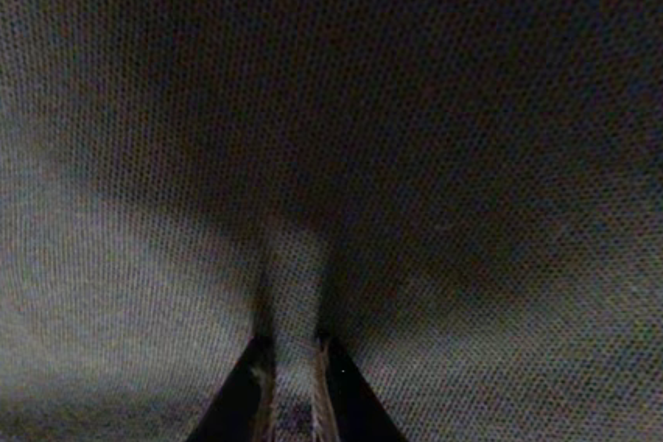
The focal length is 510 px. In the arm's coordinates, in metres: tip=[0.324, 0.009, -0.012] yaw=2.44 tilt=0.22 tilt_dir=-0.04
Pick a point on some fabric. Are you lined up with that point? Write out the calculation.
Fabric: pixel (189, 136)
Where the gripper would land: (292, 370)
Gap right in the image: about -0.017 m
Gap up in the image: about 0.048 m
Image right, in the arm's axes = (cos(yaw), sin(yaw)) = (cos(2.44), sin(2.44)) = (-0.764, 0.645)
Image up, in the arm's axes = (-sin(yaw), cos(yaw)) = (-0.645, -0.764)
Move = gap right * image right + gap up * image up = -0.017 * (-0.764, 0.645) + 0.048 * (-0.645, -0.764) = (-0.018, -0.048) m
Goal = tip + move = (0.324, 0.009) + (-0.018, -0.048) = (0.306, -0.039) m
Distance to move = sqrt((-0.018)^2 + (-0.048)^2) = 0.051 m
Lined up (within 0.02 m)? 0.051 >= 0.02, so no
